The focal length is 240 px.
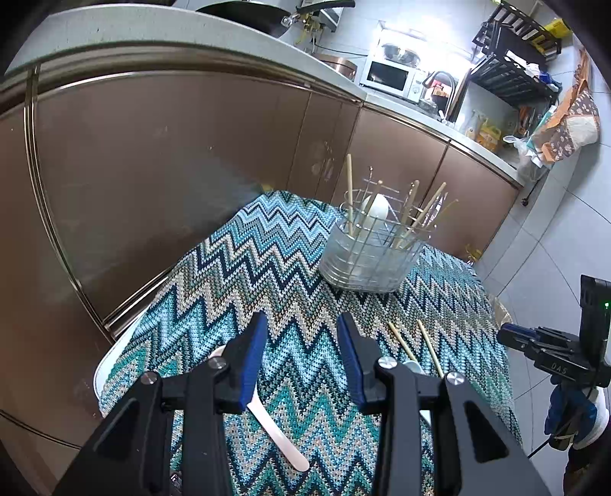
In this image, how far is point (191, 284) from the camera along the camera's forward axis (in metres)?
0.282

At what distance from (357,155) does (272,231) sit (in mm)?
846

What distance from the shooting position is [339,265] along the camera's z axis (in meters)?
0.325

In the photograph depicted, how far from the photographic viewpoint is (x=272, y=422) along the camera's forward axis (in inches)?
6.97

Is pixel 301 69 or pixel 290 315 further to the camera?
pixel 301 69

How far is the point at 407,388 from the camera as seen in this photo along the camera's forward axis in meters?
0.062

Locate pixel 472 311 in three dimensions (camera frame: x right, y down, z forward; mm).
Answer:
(347, 111, 376)

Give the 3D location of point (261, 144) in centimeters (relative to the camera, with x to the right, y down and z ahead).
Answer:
(-8.0, -22.1, 41.8)

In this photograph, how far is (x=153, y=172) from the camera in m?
0.231

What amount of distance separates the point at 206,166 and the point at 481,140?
1.595 metres

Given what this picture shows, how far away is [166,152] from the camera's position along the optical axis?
0.770ft

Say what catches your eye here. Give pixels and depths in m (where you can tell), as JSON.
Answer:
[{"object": "pink spoon", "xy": [275, 430], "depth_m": 0.170}, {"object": "zigzag cloth", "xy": [267, 267], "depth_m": 0.348}, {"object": "wire utensil holder", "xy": [368, 252]}]

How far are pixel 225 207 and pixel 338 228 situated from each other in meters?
0.231

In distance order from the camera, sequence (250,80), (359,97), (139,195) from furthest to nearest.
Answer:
(359,97)
(250,80)
(139,195)

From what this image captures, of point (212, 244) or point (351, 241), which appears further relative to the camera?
point (212, 244)

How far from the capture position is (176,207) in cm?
30.0

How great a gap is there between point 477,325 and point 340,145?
34.03 inches

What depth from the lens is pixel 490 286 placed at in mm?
873
